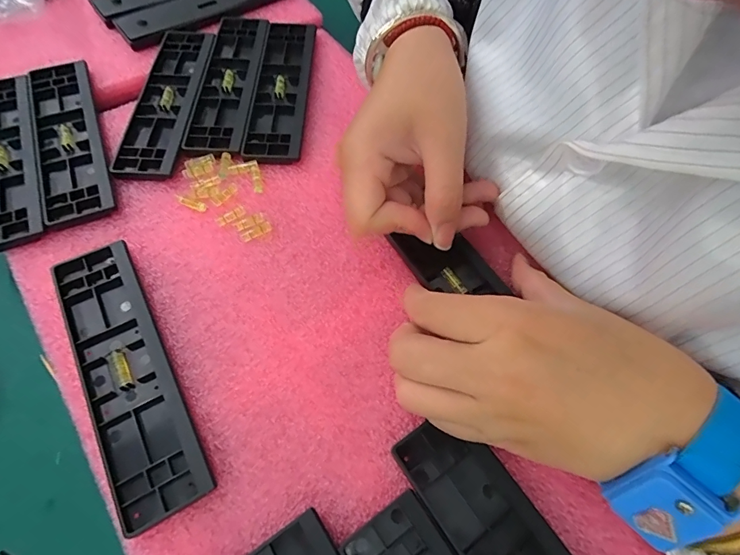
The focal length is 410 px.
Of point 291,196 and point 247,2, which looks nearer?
point 291,196

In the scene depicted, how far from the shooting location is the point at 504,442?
181mm

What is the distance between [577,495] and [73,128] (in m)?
0.403

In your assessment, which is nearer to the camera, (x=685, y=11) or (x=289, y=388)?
(x=685, y=11)

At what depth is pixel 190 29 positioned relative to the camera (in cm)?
35.9

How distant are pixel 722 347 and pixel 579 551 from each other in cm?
11.5

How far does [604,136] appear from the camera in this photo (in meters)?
0.200

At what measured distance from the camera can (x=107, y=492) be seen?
196 mm

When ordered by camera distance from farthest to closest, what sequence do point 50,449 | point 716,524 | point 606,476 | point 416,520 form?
point 50,449, point 416,520, point 606,476, point 716,524

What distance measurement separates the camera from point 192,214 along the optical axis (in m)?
0.274

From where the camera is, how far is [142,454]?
0.656 feet

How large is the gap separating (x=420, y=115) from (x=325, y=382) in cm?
15.7

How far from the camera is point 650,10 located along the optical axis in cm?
16.1

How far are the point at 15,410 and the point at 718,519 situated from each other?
340mm

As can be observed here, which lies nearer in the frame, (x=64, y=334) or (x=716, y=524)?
(x=716, y=524)

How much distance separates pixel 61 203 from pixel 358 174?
0.668ft

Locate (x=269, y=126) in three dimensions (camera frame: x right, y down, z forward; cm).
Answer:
(-7.6, -11.4, 30.6)

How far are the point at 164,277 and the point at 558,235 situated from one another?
236mm

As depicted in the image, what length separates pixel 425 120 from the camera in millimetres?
222

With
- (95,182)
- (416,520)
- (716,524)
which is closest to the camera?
(716,524)

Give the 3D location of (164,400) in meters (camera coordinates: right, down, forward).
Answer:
(-0.108, 0.065, 0.214)

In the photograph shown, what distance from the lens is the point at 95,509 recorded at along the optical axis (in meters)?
0.214

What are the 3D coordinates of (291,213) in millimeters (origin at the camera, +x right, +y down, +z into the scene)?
(-54, -44, 278)
